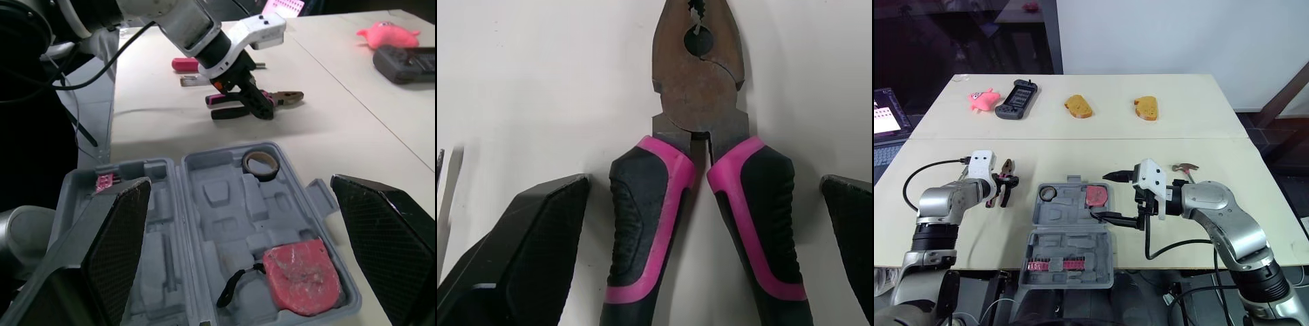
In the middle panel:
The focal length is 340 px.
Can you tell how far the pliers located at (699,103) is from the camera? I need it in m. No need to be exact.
0.09m
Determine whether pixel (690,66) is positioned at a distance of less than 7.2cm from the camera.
nope
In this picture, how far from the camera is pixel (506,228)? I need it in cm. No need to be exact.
7cm
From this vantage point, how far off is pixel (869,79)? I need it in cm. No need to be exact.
11cm
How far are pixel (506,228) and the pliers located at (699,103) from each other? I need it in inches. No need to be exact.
2in
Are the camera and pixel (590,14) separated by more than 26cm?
nope
